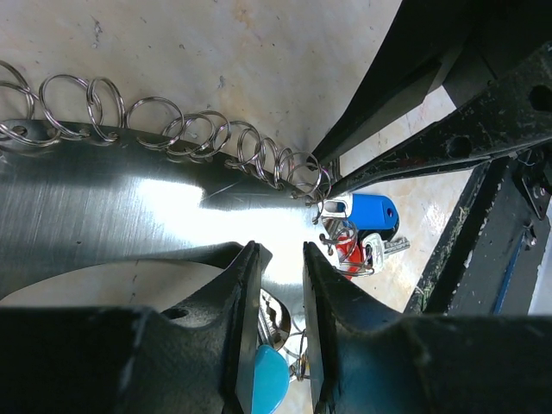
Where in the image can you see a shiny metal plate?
(129, 181)

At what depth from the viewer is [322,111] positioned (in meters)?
0.198

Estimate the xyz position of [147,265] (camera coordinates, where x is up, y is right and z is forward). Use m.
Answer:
(-0.023, -0.054, 0.136)

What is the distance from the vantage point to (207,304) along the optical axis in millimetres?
82

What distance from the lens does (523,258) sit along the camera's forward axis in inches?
13.29

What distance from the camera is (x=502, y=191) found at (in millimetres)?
329

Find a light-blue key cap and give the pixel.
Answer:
(268, 384)

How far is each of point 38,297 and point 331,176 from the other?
0.148 m

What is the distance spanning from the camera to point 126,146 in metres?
0.133

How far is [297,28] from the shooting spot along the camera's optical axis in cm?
19.1

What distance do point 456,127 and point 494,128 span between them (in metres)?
0.013

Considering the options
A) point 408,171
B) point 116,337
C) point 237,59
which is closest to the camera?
point 116,337

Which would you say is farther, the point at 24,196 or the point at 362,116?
the point at 362,116

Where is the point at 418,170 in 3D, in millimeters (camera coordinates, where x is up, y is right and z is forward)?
(15, 56, 135)

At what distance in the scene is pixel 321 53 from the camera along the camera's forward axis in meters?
0.201

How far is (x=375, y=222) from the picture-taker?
211 mm

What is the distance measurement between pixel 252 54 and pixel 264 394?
16.3 cm

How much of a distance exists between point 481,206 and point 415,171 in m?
0.233

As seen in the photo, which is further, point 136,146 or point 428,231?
point 428,231
